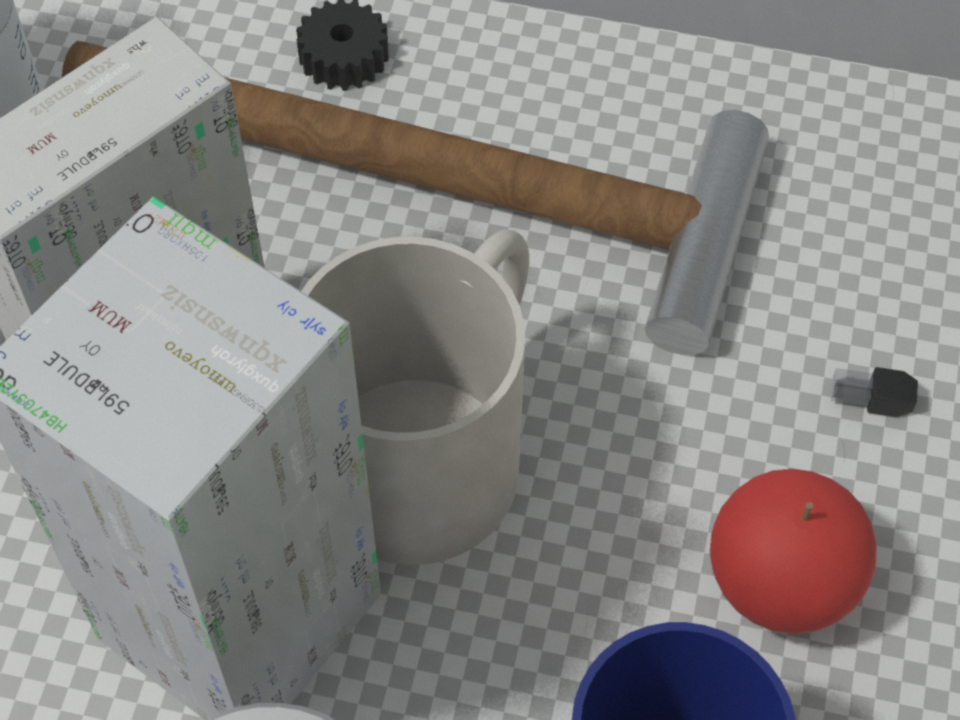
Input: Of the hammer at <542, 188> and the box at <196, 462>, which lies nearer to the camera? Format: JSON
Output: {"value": "box"}
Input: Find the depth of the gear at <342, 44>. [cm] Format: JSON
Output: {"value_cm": 78.9}
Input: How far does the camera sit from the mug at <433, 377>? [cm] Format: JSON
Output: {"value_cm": 71.2}
